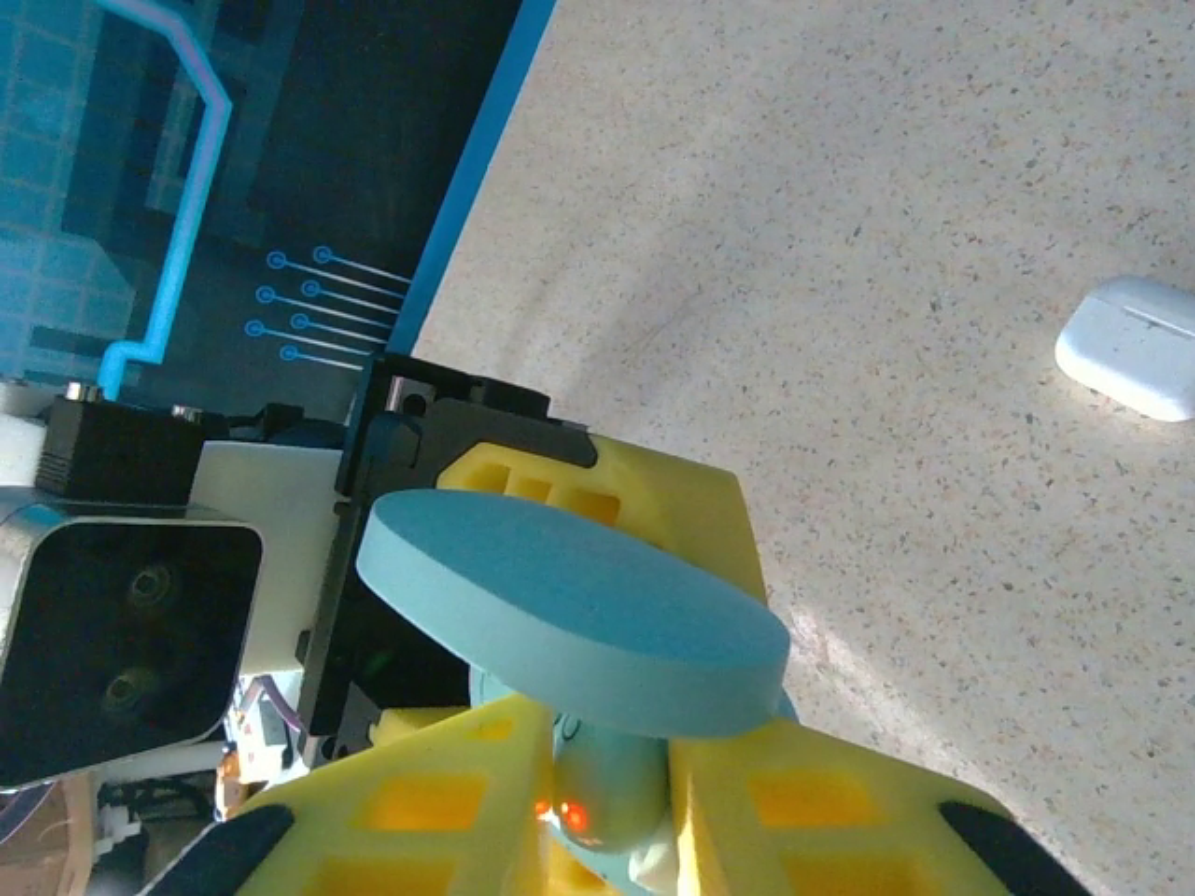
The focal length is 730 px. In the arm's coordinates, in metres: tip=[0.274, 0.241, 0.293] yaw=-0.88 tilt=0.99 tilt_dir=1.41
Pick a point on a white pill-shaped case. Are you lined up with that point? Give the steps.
White pill-shaped case: pixel (1130, 344)
Spot straight below the gripper: (611, 726)
Error right in the picture ~ 0.025 m
Error up in the picture ~ 0.113 m
Picture right, in the arm's axes = (cos(yaw), sin(yaw)) = (cos(-0.88), sin(-0.88)) = (0.637, -0.771)
Picture up, in the arm's axes = (-sin(yaw), cos(yaw)) = (0.771, 0.637)
Move = error right * picture right + error up * picture up = 0.025 * (0.637, -0.771) + 0.113 * (0.771, 0.637) = (0.103, 0.053) m
New position = tip + move = (0.274, 0.241) + (0.103, 0.053) = (0.377, 0.294) m
Length of the move = sqrt(0.103**2 + 0.053**2) = 0.116 m
Lined up (within 0.02 m)? 0.116 >= 0.02, so no
